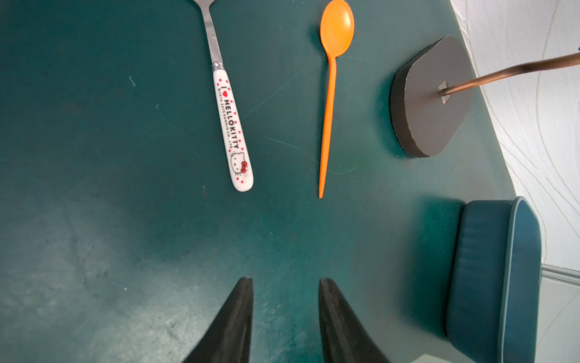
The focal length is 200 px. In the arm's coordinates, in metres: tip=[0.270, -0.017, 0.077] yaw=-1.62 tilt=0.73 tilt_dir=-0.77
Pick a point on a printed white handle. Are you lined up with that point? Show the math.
Printed white handle: at (234, 140)
Where the gripper would land, going straight down: (241, 252)
Gap right in the picture: about -0.010 m
Gap up in the picture: about 0.077 m
Picture right, in the arm's axes = (cos(yaw), sin(yaw)) = (cos(-1.62), sin(-1.62)) = (-0.049, -0.999)
Picture up, in the arm's axes = (-sin(yaw), cos(yaw)) = (0.999, -0.049)
Move = gap right * picture right + gap up * picture up = -0.010 * (-0.049, -0.999) + 0.077 * (0.999, -0.049) = (0.077, 0.006) m
New position = tip + move = (0.270, -0.017) + (0.077, 0.006) = (0.347, -0.011) m
Distance to move = sqrt(0.077^2 + 0.006^2) = 0.077 m
Lined up (within 0.02 m)? 0.077 >= 0.02, so no
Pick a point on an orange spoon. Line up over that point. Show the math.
Orange spoon: at (337, 23)
Where the gripper would land, going straight down: (241, 252)
Gap right in the picture: about 0.085 m
Gap up in the picture: about 0.189 m
Picture right, in the arm's axes = (cos(yaw), sin(yaw)) = (cos(-1.62), sin(-1.62)) = (-0.049, -0.999)
Picture up, in the arm's axes = (-sin(yaw), cos(yaw)) = (0.999, -0.049)
Move = gap right * picture right + gap up * picture up = 0.085 * (-0.049, -0.999) + 0.189 * (0.999, -0.049) = (0.185, -0.094) m
New position = tip + move = (0.270, -0.017) + (0.185, -0.094) = (0.455, -0.111) m
Distance to move = sqrt(0.185^2 + (-0.094)^2) = 0.208 m
Lined up before moving (within 0.02 m)? 0.208 >= 0.02, so no
